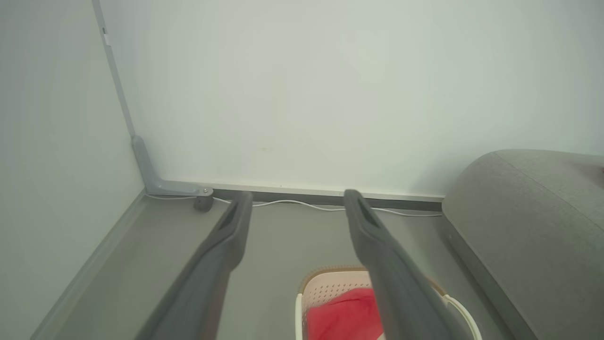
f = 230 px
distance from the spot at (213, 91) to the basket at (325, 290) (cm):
56.8
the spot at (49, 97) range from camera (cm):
39.0
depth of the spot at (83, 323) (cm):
45.5
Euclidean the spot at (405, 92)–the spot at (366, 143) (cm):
18.0
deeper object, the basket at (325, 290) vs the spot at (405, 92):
spot at (405, 92)
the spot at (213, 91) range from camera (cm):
61.9
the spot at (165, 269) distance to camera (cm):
58.0
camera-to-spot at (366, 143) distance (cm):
73.1
